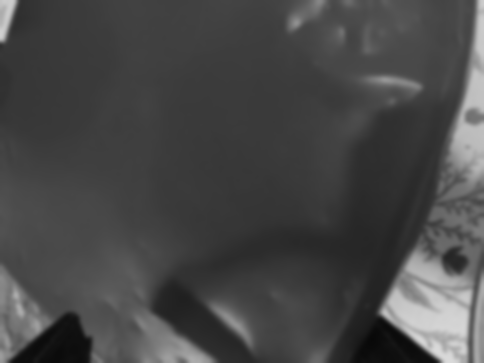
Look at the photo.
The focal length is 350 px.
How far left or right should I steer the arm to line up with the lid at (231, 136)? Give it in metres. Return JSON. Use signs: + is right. {"right_m": 0.003}
